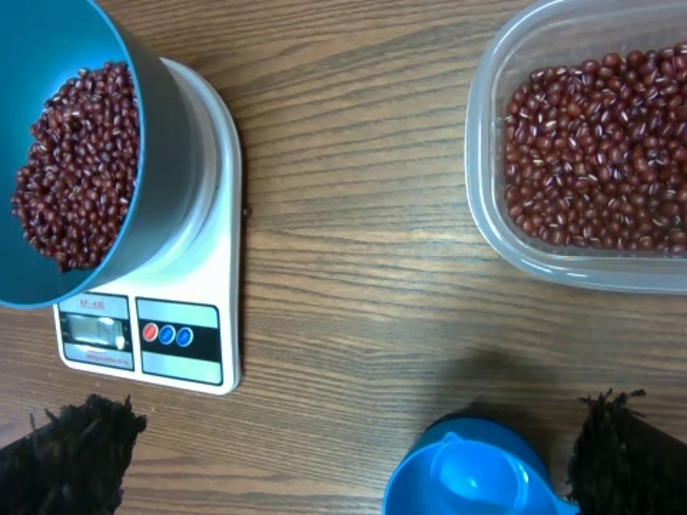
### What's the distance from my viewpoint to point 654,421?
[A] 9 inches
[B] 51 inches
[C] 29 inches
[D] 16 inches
A

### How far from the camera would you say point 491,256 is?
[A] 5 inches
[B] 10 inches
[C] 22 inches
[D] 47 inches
B

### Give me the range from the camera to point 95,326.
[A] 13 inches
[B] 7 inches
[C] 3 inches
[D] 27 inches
A

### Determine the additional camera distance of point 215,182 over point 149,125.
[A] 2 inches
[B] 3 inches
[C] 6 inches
B

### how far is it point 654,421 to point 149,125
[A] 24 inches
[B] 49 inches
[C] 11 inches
C

